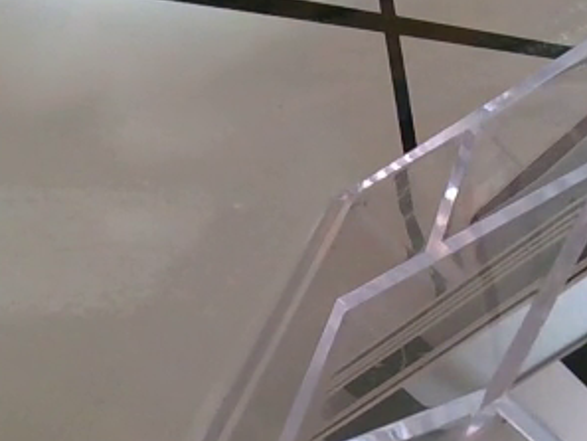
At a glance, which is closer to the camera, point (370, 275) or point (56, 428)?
point (56, 428)

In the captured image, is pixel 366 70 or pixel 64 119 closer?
pixel 64 119

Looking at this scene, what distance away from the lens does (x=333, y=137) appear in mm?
145

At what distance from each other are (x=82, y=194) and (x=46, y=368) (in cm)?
2.6

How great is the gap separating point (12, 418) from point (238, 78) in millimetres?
67

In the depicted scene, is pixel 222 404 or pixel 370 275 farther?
pixel 370 275

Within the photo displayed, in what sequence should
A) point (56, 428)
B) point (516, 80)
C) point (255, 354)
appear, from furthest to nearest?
point (516, 80) → point (255, 354) → point (56, 428)

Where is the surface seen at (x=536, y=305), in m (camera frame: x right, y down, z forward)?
(0.027, 0.009, 0.085)

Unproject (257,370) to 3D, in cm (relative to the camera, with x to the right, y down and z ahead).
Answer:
(-0.6, 2.4, 12.5)

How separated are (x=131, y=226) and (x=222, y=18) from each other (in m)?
0.041

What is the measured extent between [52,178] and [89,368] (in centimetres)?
2.8

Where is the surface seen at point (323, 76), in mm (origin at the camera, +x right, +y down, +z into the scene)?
(5, -26, 146)

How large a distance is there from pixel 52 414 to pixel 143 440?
0.014 meters

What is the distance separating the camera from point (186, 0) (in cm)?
13.2

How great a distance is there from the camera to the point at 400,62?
159mm

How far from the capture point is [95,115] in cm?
11.8

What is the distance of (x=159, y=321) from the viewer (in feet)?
0.383

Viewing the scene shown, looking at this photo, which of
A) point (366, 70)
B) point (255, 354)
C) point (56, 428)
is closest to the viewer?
point (56, 428)

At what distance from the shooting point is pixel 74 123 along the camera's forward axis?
11.6 cm

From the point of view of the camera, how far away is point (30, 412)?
10.3 cm

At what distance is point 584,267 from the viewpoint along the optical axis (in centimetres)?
8.8

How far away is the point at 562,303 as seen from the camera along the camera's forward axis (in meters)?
0.088
